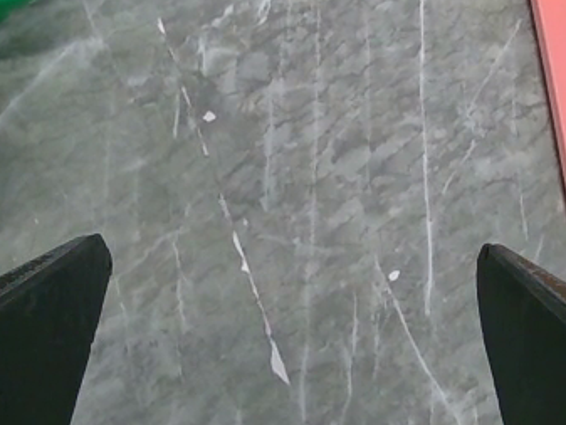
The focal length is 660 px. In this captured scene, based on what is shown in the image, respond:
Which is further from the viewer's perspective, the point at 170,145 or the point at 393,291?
the point at 393,291

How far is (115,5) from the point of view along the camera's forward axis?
1.159 feet

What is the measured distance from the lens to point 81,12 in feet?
1.14

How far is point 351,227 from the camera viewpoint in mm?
386

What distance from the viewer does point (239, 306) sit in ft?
1.17

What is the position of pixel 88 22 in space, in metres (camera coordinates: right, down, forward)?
(-0.103, -0.100, 0.347)

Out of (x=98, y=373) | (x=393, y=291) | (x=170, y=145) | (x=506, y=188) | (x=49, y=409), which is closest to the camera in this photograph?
(x=49, y=409)

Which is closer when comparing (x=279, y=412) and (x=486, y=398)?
(x=279, y=412)

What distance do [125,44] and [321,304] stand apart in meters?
0.18

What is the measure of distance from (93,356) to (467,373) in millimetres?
220

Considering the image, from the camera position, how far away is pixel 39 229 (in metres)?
0.33

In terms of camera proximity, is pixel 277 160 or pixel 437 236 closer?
pixel 277 160

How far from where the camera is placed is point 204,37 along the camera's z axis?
36.9 cm

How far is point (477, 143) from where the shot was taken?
428 mm

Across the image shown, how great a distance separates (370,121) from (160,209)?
5.50 inches

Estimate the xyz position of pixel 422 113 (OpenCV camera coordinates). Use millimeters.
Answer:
(89, -64, 415)

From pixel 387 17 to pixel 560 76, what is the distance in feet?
0.47

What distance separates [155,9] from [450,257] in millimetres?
230

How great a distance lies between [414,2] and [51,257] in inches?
13.94

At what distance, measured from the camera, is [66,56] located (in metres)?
0.34

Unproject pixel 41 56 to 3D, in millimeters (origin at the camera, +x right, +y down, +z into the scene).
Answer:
(-123, -80, 336)

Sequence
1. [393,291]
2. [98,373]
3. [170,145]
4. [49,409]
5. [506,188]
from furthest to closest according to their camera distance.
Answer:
[506,188], [393,291], [170,145], [98,373], [49,409]

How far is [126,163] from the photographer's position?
1.130 ft
